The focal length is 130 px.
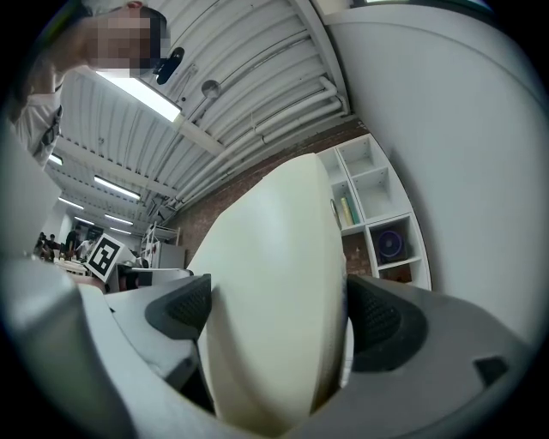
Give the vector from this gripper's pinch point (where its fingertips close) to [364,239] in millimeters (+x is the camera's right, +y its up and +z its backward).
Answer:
(746, -141, -840)

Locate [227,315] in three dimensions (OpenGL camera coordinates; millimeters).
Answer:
(-32, -66, -72)

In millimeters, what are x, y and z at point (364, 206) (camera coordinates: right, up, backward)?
(738, 84, -951)

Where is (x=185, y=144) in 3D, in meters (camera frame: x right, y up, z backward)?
(-1.694, 1.365, -1.992)

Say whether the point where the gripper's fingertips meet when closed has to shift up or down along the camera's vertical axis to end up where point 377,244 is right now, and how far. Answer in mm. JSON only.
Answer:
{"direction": "down", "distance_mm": 150}

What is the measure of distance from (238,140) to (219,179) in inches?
38.49

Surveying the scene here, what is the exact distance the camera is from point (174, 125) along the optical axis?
52.78 inches

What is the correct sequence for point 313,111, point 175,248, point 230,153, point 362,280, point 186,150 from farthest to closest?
point 175,248
point 186,150
point 230,153
point 313,111
point 362,280

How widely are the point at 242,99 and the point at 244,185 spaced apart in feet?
4.301

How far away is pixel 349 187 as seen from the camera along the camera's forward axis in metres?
0.826

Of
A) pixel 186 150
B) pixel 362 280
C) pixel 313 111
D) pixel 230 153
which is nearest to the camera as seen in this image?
pixel 362 280

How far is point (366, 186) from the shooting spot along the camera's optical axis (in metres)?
0.917

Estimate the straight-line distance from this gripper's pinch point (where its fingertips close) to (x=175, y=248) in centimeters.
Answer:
336.9

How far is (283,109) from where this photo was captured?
1.552 meters

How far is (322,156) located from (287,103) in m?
1.167

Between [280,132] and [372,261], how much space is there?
1.677m

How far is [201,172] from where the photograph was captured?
2.150 m

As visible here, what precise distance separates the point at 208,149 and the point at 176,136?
2.196 ft

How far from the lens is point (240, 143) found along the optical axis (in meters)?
1.635

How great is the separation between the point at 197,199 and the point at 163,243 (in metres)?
1.389

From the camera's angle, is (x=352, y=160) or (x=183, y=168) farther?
(x=183, y=168)

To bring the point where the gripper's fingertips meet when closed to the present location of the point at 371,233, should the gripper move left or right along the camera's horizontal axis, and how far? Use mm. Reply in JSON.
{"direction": "right", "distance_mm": 723}

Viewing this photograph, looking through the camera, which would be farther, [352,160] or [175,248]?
[175,248]

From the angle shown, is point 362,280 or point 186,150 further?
point 186,150

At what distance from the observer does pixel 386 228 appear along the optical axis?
75.7 cm

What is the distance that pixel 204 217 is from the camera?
262.8 centimetres

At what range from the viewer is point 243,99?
4.654ft
